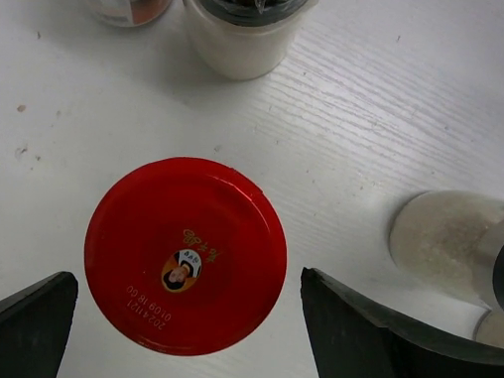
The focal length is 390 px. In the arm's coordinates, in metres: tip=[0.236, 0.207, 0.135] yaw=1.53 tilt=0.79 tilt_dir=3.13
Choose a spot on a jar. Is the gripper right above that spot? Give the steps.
Jar: pixel (451, 238)
Where the gripper would land: (187, 277)
Gap right in the picture ≈ 0.127 m
Gap up in the picture ≈ 0.008 m
Picture right, in the arm's axes = (cos(yaw), sin(yaw)) = (cos(1.53), sin(1.53)) = (0.041, 0.999)
Picture up, in the arm's axes = (-sin(yaw), cos(yaw)) = (-0.999, 0.041)
Move = gap right × picture right + gap up × picture up = 0.127 × (0.041, 0.999) + 0.008 × (-0.999, 0.041) = (-0.003, 0.127) m
Target = tip + move = (0.236, 0.207) + (-0.003, 0.127) = (0.233, 0.334) m
Length of the move = √((-0.003)² + 0.127²) = 0.127 m
Lined up (within 0.02 m)? 0.127 ≥ 0.02, so no
